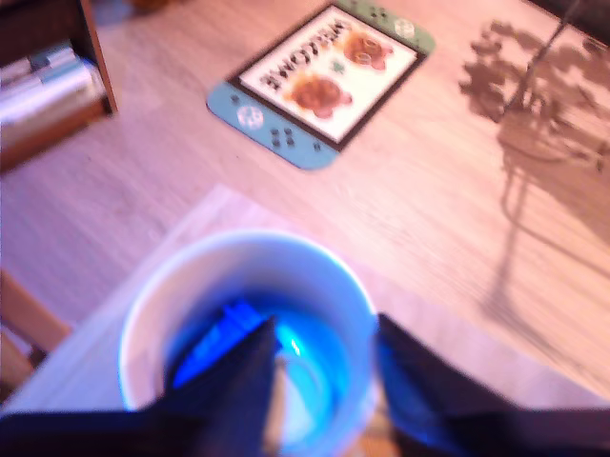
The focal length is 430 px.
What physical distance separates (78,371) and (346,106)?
1.31 m

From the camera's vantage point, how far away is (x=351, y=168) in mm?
1276

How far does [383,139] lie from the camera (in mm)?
1360

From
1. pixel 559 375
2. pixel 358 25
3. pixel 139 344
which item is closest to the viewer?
pixel 139 344

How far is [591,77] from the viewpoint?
173.3 centimetres

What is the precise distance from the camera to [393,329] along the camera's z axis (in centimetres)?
11.6

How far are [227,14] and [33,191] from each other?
91.9cm

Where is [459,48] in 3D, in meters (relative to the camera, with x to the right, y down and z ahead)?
(0.595, -0.725, 1.696)

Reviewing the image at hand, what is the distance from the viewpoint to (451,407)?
77mm

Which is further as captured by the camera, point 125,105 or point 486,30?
point 486,30

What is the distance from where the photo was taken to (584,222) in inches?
51.87

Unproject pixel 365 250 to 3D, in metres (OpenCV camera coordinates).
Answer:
(0.152, 0.049, 1.138)

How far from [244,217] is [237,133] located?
106.7cm

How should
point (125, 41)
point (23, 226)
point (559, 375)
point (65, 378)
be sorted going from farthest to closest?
point (125, 41) > point (23, 226) > point (559, 375) > point (65, 378)

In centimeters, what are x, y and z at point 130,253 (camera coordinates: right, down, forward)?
(-42.0, 5.0, 101.9)

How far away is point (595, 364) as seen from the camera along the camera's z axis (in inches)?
42.23

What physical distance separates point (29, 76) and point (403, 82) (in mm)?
1123

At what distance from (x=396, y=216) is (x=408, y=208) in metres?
0.05

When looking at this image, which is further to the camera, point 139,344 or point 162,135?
point 162,135

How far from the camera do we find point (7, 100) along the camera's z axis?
955 millimetres

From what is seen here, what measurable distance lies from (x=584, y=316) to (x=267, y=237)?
49.45 inches

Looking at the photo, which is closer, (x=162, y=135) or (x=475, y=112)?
(x=162, y=135)

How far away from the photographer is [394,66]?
60.82 inches
